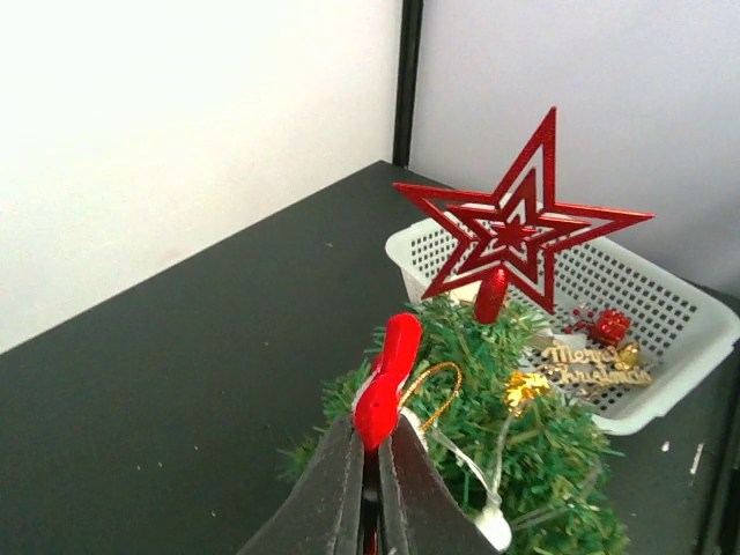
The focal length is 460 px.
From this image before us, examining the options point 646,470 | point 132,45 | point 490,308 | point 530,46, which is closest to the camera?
point 490,308

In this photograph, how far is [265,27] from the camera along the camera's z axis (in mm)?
633

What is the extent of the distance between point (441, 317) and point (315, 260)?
479 mm

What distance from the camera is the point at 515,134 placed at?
2.744 feet

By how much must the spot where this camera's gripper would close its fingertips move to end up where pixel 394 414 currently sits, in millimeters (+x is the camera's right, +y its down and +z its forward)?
(4, -9, -13)

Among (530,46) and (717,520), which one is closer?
(717,520)

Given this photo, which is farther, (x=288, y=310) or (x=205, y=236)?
(x=205, y=236)

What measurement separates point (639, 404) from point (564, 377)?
109mm

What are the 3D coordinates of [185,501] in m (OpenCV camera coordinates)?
(-0.176, 0.209, 0.428)

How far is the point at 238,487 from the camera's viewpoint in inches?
17.28

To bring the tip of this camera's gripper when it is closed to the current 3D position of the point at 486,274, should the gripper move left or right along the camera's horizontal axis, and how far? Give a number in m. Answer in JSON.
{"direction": "right", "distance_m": 0.047}

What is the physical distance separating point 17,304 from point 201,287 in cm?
21.6

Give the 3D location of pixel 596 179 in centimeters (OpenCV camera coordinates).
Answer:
(38.9, -17.5, 78.2)

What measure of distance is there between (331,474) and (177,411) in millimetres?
494

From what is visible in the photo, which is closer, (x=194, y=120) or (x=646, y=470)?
(x=646, y=470)

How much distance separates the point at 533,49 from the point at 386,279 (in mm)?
455

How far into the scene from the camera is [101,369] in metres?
0.541

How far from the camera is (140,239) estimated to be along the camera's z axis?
24.82 inches

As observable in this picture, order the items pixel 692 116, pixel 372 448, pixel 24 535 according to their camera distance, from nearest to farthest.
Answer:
1. pixel 372 448
2. pixel 24 535
3. pixel 692 116

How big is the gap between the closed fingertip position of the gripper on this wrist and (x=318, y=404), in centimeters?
43.7

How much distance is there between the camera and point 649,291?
558mm

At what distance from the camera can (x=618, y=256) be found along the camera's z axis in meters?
0.582

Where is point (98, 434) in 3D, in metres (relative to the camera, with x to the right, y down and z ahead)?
(-0.289, 0.163, 0.477)

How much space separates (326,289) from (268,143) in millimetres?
263

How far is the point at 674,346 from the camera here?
540 millimetres

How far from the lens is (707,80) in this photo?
622 millimetres

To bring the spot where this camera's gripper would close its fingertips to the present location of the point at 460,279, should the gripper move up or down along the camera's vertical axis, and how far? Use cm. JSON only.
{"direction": "up", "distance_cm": 3.4}
